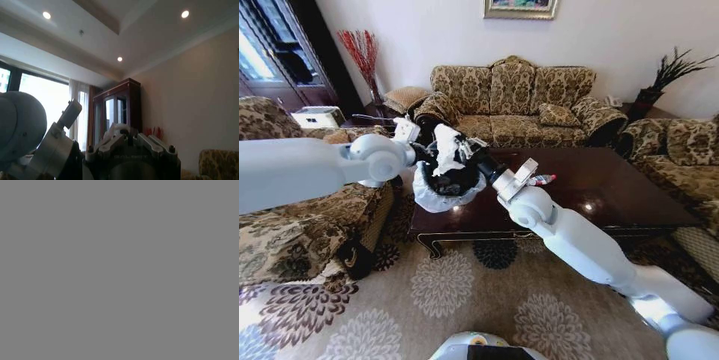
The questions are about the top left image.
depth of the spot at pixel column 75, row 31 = 2.28 metres
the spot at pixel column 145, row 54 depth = 2.91 metres
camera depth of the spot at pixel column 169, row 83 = 2.55 metres
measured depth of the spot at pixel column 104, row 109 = 3.44 metres
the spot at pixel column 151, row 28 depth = 2.23 metres
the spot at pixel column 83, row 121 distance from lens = 3.70 metres
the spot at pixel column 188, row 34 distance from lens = 2.34 metres
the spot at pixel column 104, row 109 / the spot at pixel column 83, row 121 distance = 0.77 metres
